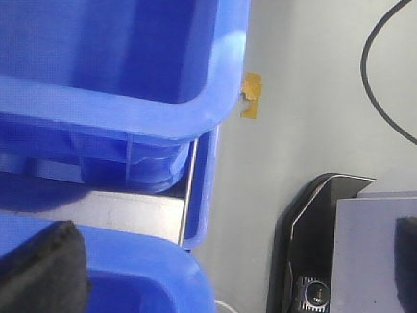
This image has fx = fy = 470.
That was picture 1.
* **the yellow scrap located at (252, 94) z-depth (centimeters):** 119.0
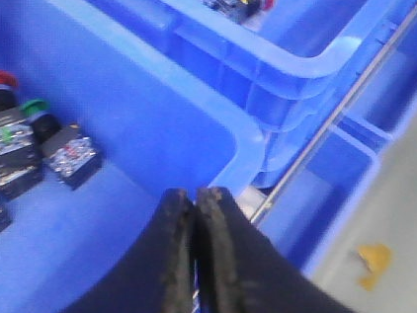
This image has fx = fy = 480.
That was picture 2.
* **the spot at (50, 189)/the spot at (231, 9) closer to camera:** spot at (50, 189)
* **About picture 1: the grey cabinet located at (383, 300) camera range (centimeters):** 73.5
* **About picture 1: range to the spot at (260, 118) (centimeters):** 117.3
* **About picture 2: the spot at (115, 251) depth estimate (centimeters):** 38.0
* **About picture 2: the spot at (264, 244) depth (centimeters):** 9.7
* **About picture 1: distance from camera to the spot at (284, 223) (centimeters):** 106.5
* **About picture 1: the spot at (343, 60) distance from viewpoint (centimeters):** 122.0
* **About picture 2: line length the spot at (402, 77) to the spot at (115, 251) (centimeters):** 109.6
